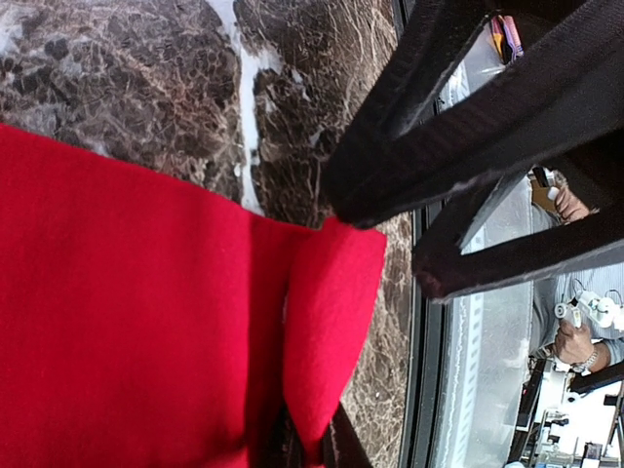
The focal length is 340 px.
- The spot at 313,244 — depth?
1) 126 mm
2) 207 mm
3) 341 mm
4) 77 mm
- 4
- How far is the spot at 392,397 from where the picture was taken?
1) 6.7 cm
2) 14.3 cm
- 2
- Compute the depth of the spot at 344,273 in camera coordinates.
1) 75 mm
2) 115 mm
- 1
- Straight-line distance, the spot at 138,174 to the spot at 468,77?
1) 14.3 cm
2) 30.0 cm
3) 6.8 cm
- 2
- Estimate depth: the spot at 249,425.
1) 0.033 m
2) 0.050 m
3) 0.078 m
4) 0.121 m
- 3
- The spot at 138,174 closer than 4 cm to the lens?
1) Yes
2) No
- 2
